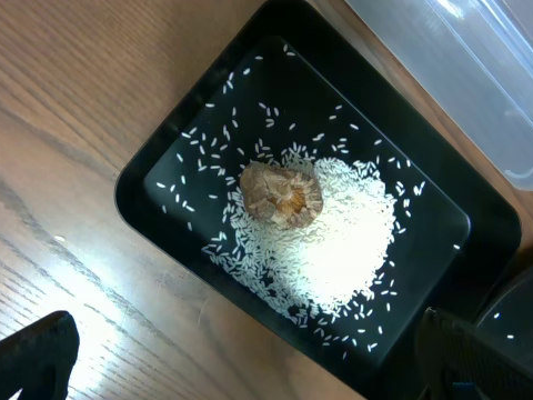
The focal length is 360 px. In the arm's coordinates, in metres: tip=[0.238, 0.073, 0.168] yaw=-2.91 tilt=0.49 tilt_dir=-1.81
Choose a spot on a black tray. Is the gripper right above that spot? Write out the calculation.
Black tray: pixel (305, 81)
Spot straight below the gripper: (189, 240)
Gap right in the image ≈ 0.090 m
Gap up in the image ≈ 0.123 m
Image right, in the arm's axes = (cos(yaw), sin(yaw)) = (cos(-2.91), sin(-2.91)) = (-0.973, -0.230)
Image up, in the arm's axes = (-sin(yaw), cos(yaw)) = (0.230, -0.973)
Move = gap right * image right + gap up * image up = 0.090 * (-0.973, -0.230) + 0.123 * (0.230, -0.973) = (-0.059, -0.140) m
Target = tip + move = (0.238, 0.073) + (-0.059, -0.140) = (0.179, -0.067) m
Distance to move = sqrt((-0.059)^2 + (-0.140)^2) = 0.152 m
Lined up (within 0.02 m)? 0.152 >= 0.02, so no
